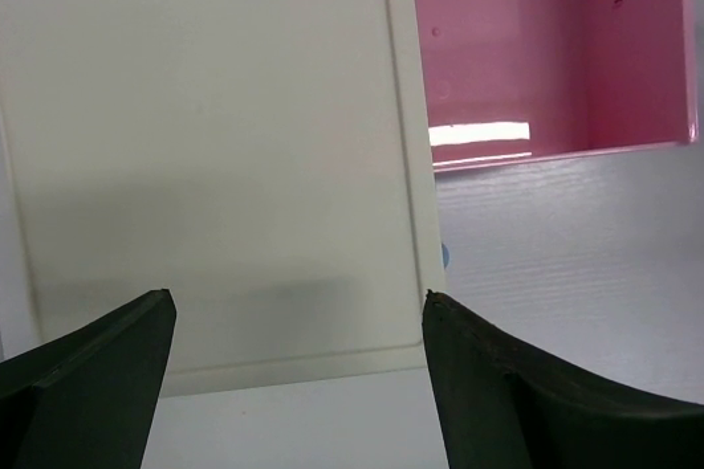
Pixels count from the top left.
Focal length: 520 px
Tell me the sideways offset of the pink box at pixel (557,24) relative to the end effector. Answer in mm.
The lateral shift required before the jaws line up with the pink box at pixel (557,24) is 137 millimetres right.
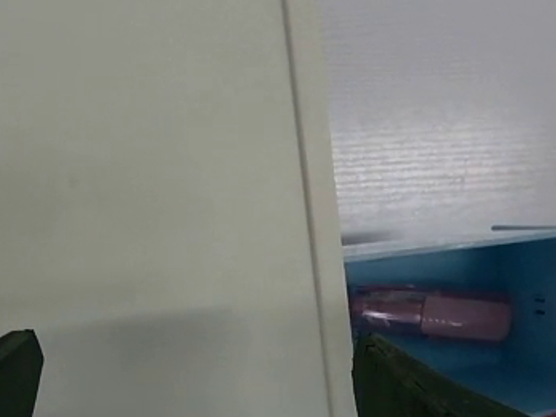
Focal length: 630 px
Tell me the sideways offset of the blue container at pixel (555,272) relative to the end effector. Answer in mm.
The lateral shift required before the jaws line up with the blue container at pixel (555,272) is 156 millimetres right.
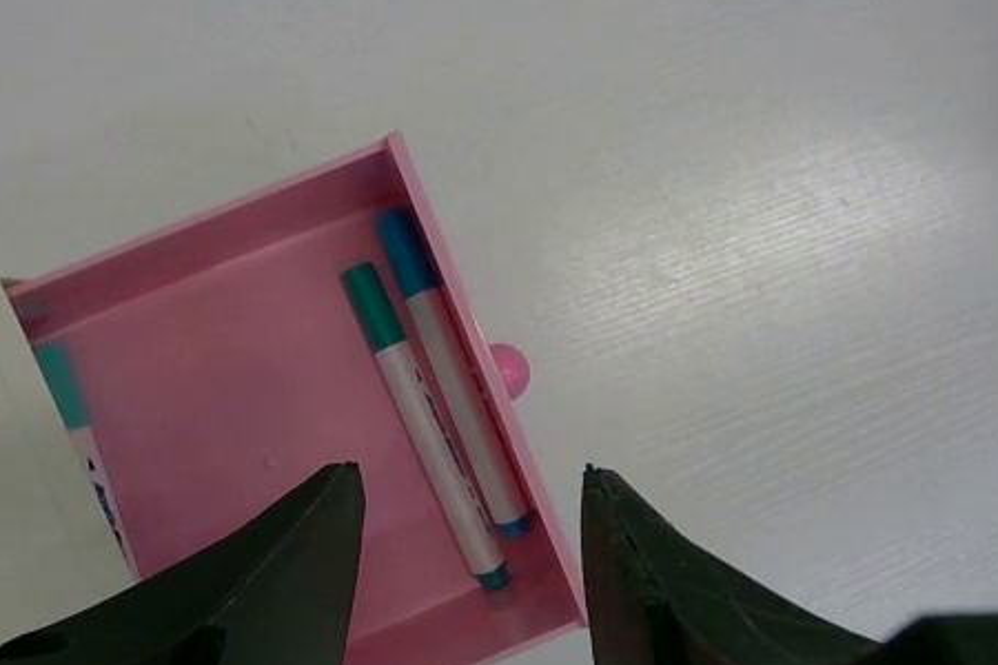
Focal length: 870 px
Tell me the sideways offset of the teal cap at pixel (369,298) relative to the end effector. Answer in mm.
The lateral shift required before the jaws line up with the teal cap at pixel (369,298) is 38 millimetres left.
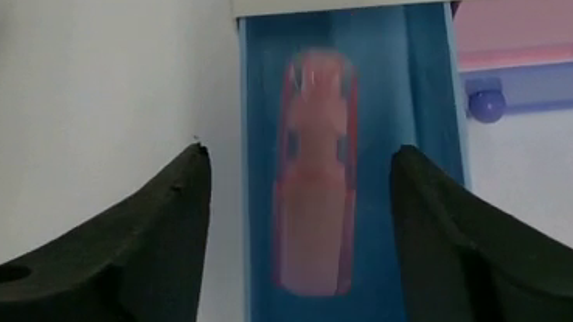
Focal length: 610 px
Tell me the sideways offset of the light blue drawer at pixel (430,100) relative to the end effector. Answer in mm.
The lateral shift required before the jaws line up with the light blue drawer at pixel (430,100) is 47 millimetres right.
